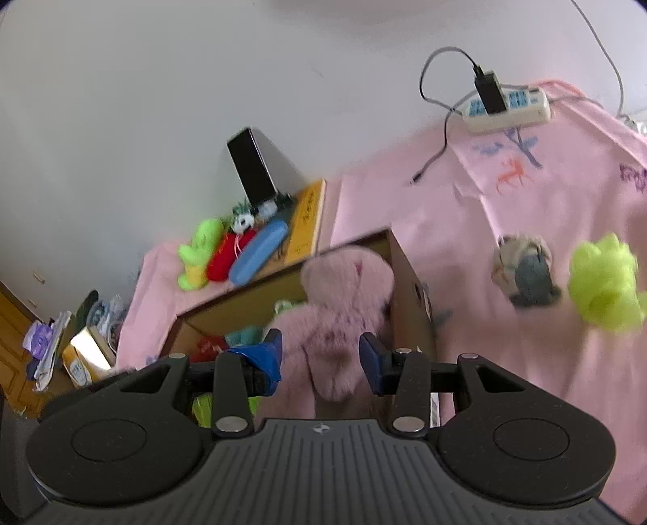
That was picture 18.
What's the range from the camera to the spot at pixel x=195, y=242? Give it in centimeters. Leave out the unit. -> 68.3
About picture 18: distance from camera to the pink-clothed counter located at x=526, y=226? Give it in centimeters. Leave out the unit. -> 28.0
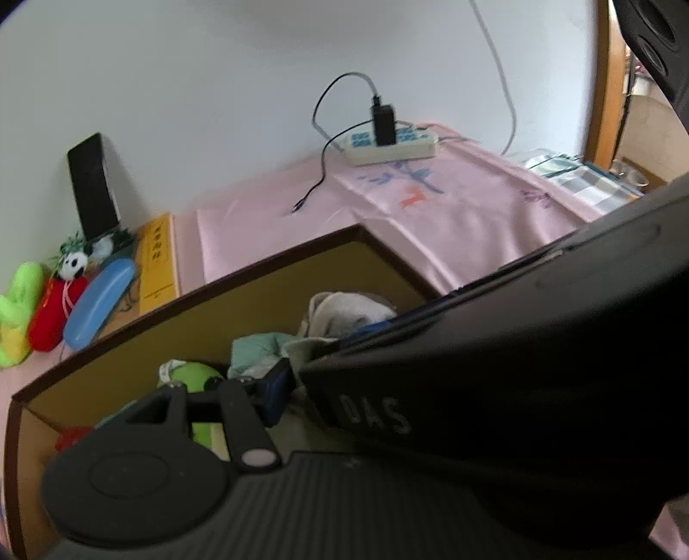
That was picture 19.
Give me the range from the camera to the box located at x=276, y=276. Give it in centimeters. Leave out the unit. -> 20.4
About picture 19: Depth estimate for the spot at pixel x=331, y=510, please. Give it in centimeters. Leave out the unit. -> 4.5
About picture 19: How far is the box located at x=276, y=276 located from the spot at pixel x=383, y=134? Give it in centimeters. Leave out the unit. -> 38.6
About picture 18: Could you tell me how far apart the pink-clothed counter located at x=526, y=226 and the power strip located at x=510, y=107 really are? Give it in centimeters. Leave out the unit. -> 25.8
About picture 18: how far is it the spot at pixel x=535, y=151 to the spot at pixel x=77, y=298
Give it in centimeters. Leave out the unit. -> 180.2
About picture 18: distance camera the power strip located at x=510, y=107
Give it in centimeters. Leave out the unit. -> 38.3
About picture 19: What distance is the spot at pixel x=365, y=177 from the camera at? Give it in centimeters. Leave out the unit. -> 49.9
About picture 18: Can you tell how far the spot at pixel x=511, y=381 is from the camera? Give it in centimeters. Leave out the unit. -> 6.6
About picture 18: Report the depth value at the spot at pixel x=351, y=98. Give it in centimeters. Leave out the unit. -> 52.2
